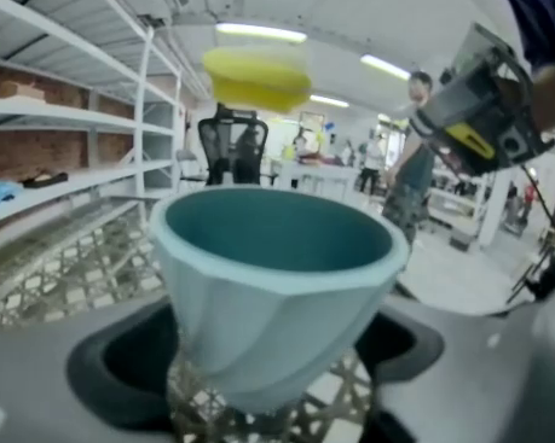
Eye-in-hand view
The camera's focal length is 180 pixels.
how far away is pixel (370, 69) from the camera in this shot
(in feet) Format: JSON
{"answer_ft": 9.2}
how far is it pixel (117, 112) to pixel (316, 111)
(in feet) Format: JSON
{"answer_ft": 16.9}
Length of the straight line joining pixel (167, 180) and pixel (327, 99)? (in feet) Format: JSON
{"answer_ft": 15.1}
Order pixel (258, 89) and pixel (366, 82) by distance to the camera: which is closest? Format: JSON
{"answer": "pixel (258, 89)"}
